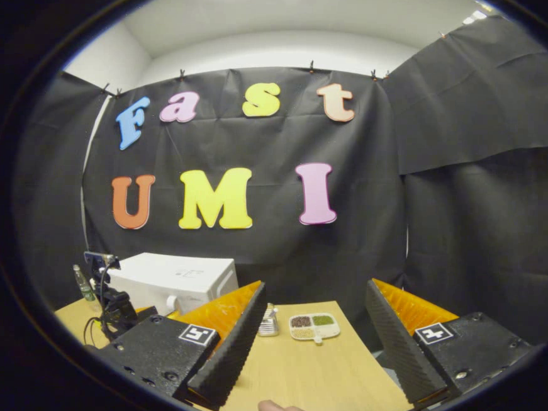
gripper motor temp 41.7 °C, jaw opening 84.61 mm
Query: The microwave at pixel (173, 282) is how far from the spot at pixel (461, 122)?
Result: 111.7 centimetres
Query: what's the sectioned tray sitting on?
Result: The table
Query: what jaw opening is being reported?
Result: The jaw opening reads 84.61 mm.
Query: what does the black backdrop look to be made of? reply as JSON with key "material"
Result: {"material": "fabric"}
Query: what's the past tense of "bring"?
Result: Brought
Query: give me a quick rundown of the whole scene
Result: A gripper with two open jaws faces a light wooden table holding a white boxy appliance, a sectioned tray and a green bottle. Behind it, black sheets hang as a backdrop, with colorful letters spelling "Fast UMI".
